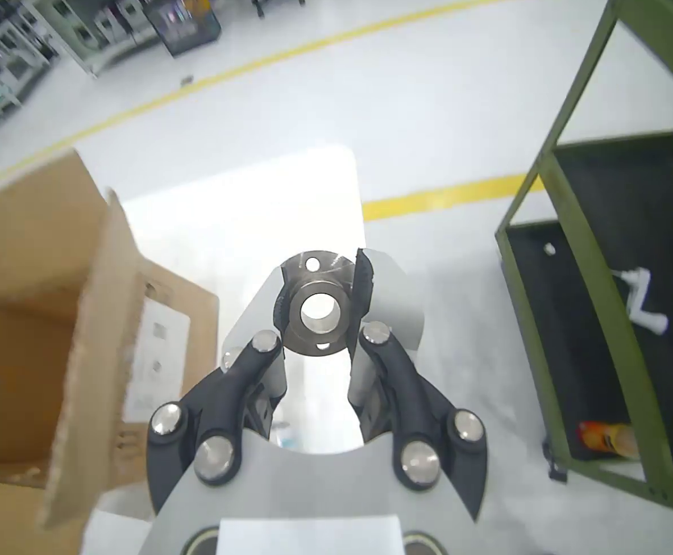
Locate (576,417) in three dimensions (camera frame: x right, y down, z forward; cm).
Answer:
(59.3, 34.6, 65.3)

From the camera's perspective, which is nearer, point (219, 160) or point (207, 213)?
point (207, 213)

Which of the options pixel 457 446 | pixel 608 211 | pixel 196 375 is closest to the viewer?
pixel 457 446

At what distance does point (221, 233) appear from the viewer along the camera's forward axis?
49.6 cm

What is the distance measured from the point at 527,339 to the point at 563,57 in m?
1.512

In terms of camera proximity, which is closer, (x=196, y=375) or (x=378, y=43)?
(x=196, y=375)

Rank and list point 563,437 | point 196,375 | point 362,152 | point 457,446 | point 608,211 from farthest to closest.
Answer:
point 362,152 → point 563,437 → point 608,211 → point 196,375 → point 457,446

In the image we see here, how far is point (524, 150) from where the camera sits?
3.650 feet

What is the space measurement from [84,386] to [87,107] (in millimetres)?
3465

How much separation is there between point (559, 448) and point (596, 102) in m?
1.420

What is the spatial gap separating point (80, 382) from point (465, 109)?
1.609 m

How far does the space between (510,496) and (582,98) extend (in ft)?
5.237

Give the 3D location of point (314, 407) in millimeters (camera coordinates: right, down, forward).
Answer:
(-30, 164, 344)

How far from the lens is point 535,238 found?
0.838m

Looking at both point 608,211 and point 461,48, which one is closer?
point 608,211

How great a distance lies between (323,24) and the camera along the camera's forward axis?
1.856 metres

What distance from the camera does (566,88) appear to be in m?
1.183

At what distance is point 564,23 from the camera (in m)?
1.357

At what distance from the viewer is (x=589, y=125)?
1.086m

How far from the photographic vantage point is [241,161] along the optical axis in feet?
4.891

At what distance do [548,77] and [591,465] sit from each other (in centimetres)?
160.3

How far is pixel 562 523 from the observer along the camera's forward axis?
67.5cm

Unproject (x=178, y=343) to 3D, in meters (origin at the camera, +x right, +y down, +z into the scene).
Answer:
(-0.200, 0.084, 0.333)
